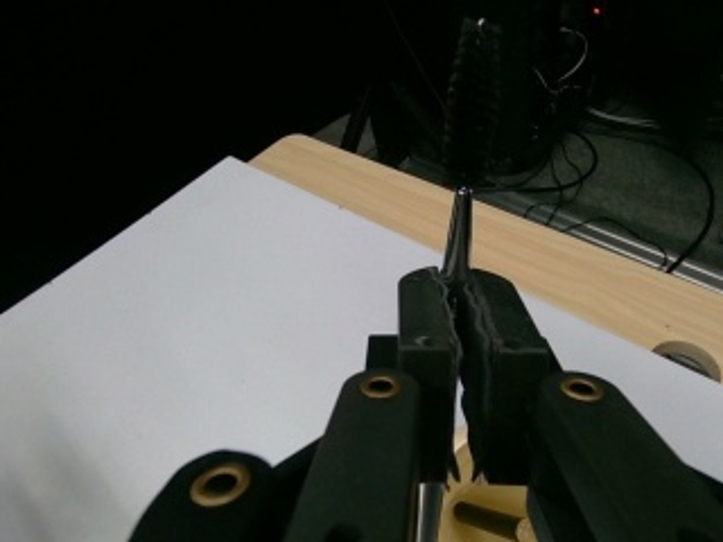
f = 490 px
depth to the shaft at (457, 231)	4.2 in
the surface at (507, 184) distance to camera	59.7 in
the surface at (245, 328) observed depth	17.6 in
